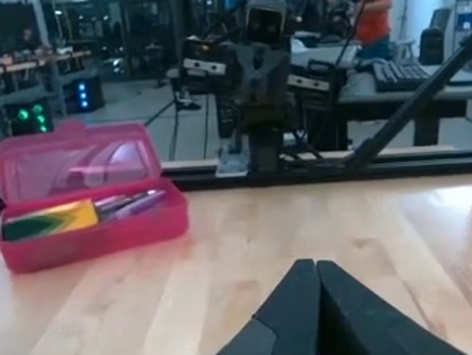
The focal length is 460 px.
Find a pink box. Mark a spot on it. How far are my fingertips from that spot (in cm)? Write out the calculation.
Where the fingertips would meet: at (318, 283), depth ≈ 11.0 cm
Pink box: at (75, 164), depth ≈ 65.7 cm
Ahead = object depth - fingertip depth = 65.7 - 11.0 = 54.7 cm
Right of the fingertips ≈ -29.7 cm
Down from the fingertips ≈ -7.5 cm
Distance = √(ahead² + right² + down²) = √(54.7² + (-29.7)² + (-7.5)²) = 62.7 cm
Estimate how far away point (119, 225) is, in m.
0.532
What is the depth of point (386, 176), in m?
0.720
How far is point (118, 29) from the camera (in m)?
4.551
